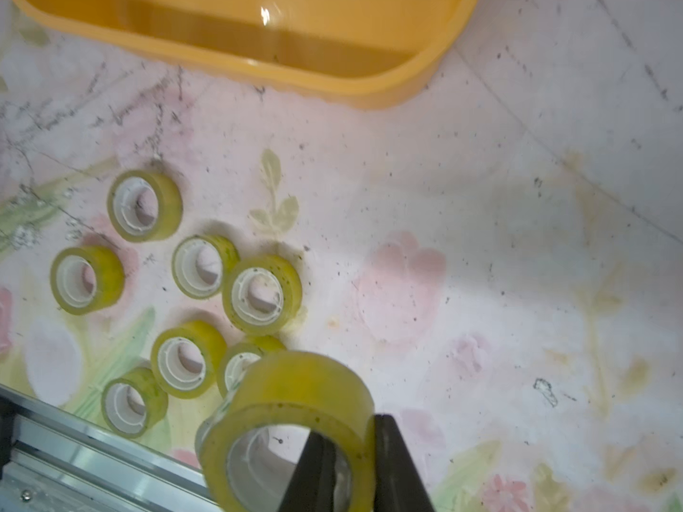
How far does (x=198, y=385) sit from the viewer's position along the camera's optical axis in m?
0.222

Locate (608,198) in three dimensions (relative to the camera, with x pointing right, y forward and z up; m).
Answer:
(0.149, 0.174, 0.030)

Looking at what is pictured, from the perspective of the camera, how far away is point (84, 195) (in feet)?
0.818

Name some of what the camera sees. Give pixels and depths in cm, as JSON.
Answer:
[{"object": "storage box", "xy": [243, 70], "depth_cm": 14.1}]

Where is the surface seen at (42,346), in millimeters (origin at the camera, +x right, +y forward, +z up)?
(-247, 272, -69)

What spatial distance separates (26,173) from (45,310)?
10.3cm

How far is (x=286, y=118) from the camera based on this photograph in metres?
0.209

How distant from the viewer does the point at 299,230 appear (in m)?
0.215

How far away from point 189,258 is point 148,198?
0.185 feet

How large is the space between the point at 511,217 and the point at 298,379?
6.23 inches

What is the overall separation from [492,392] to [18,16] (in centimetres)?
42.3

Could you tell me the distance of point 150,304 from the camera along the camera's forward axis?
0.806 ft

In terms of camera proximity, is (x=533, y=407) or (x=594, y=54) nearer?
(x=594, y=54)

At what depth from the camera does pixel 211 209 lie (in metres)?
0.228

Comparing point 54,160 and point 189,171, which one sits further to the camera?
point 54,160

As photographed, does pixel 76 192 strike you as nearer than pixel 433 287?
No

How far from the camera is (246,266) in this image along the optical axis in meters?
0.206

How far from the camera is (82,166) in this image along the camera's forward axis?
0.247m
